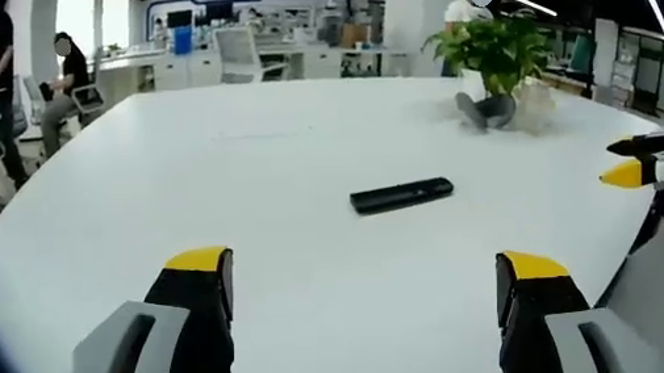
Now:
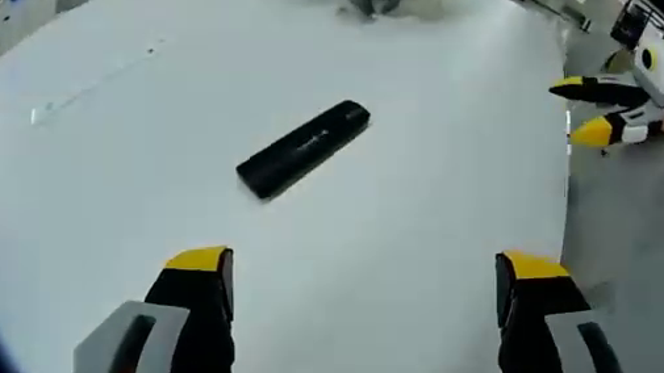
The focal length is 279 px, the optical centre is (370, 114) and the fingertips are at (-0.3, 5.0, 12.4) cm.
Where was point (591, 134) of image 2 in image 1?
[622, 175]
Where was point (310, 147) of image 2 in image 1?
[407, 197]
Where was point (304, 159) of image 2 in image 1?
[398, 201]
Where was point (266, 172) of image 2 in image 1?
[369, 200]
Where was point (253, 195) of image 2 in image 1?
[355, 212]
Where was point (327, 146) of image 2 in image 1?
[417, 198]
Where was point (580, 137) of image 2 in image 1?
[611, 179]
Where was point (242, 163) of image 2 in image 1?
[355, 193]
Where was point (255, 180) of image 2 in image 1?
[361, 204]
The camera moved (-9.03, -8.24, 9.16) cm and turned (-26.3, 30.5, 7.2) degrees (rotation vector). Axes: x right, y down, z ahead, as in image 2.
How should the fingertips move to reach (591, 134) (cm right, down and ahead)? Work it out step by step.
Same point in image 1: (622, 175)
Lens distortion: too large to triangulate
Estimated depth ≈ 22.0 cm
Right of the camera ≈ 22.7 cm
Down from the camera ≈ 2.1 cm
Offset = (right, down, depth) - fingertips = (22.7, 2.1, 22.0) - (-0.3, 5.0, 12.4) = (23.0, -2.9, 9.6) cm
Between the fingers? no
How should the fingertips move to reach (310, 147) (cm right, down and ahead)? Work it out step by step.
Same point in image 1: (407, 197)
Lens distortion: small
With the camera's turn undone = (407, 197) rotated by (26.3, -30.5, -7.2) degrees = (253, 69)
Parallax in y = 69 - 147 = -78 px
Pixels from centre = 69 - 114 = -45 px
Depth = (focal length * move down - pixels from centre * move ahead) / parallax = (279 * (-8.24) - (-45) * 9.16) / (-78) = (-2298.96 - (-412.2)) / (-78) = -1886.76 / (-78) = 24.2 cm
Right of the camera ≈ -5.3 cm
Down from the camera ≈ 3.0 cm
Offset = (right, down, depth) - fingertips = (-5.3, 3.0, 24.2) - (-0.3, 5.0, 12.4) = (-5.0, -2.0, 11.8) cm
Between the fingers? no
